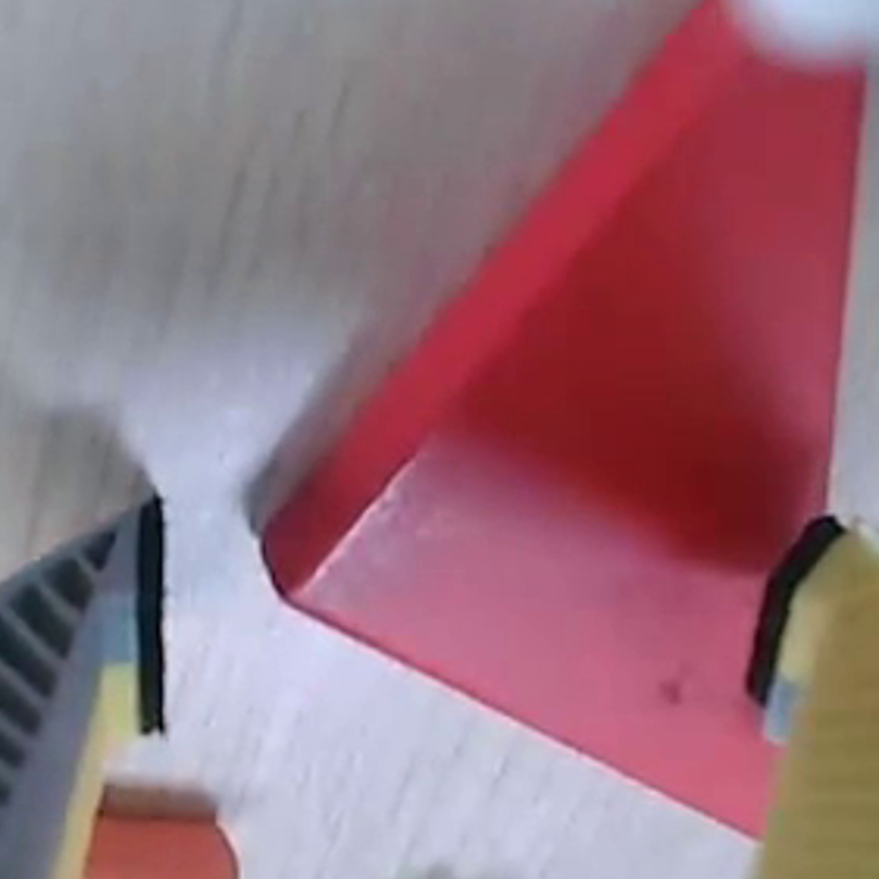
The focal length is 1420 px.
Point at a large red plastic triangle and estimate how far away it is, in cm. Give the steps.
Pixel: (555, 514)
Endpoints: (497, 709), (820, 73)
Apparent size = √((820 − 497)² + (709 − 73)²) = 713 px
Real size ≈ 5.9 cm
Distance from the camera = focal length × real size / apparent size = 1420 × 5.9 / 713 = 11.8 cm
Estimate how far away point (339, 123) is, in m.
0.102
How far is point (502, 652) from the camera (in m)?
0.122
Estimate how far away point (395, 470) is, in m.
0.112
